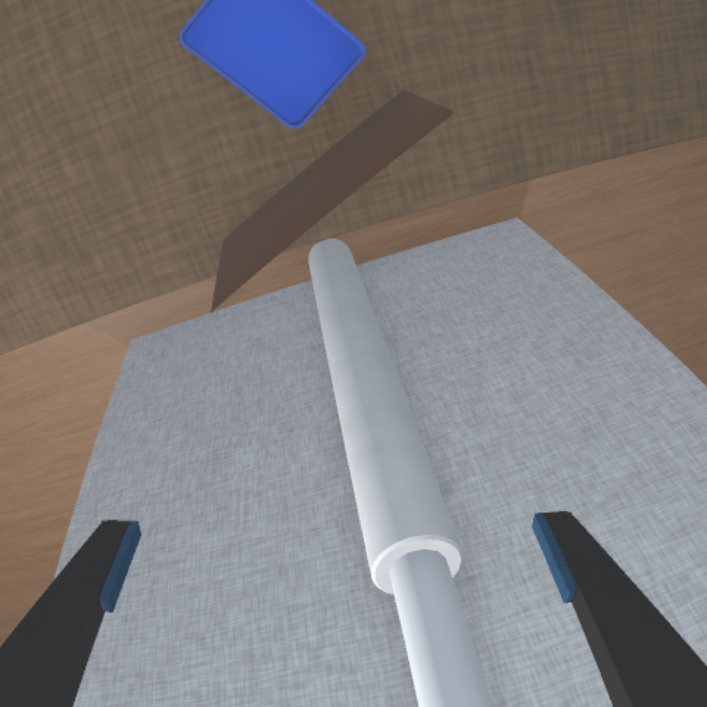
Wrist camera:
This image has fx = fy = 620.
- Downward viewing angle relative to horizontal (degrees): 59°
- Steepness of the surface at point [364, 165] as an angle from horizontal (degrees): 90°
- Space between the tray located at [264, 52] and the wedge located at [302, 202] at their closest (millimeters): 25 mm
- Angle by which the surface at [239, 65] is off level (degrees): 0°
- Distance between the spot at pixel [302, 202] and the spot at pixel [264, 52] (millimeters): 104 mm
